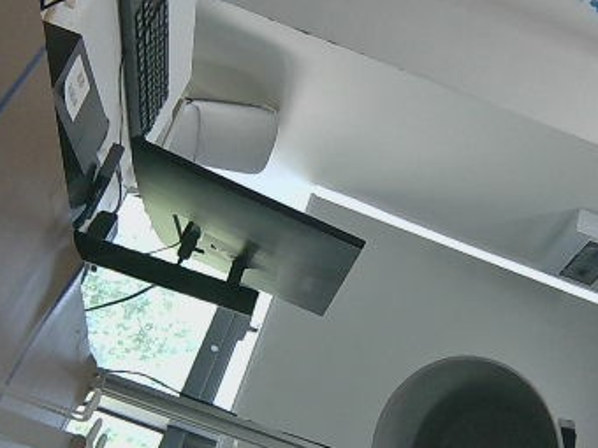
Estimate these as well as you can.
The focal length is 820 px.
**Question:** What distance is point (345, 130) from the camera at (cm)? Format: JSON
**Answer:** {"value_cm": 266.7}

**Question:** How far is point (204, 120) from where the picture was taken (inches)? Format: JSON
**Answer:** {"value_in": 102.5}

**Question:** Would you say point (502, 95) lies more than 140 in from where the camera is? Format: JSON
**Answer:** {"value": false}

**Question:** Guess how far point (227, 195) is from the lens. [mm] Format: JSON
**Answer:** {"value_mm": 1044}

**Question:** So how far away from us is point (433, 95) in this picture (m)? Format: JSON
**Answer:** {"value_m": 2.395}

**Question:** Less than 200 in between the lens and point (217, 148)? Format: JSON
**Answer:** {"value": true}

